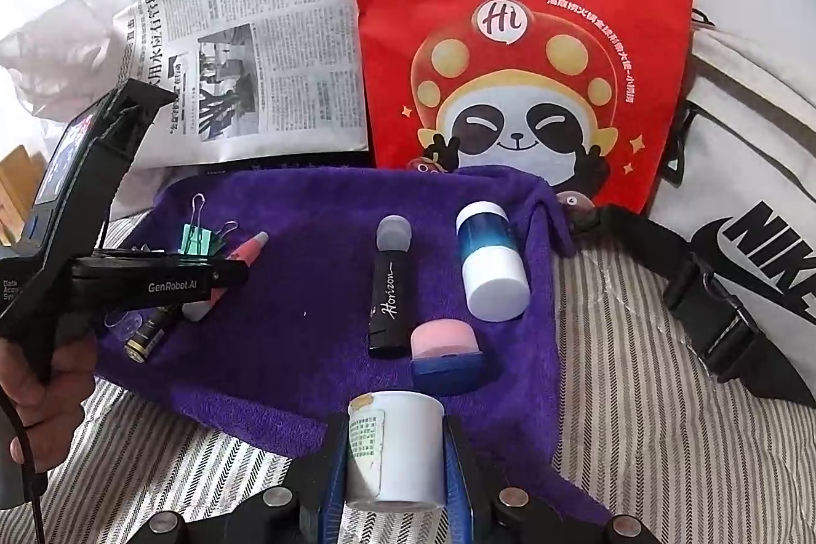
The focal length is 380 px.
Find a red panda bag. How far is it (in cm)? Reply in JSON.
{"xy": [522, 39], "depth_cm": 18.1}
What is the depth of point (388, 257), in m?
0.240
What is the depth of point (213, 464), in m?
0.175
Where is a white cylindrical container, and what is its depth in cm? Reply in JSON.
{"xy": [396, 464], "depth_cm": 9.5}
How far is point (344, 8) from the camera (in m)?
0.199
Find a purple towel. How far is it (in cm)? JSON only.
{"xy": [276, 358], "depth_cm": 21.1}
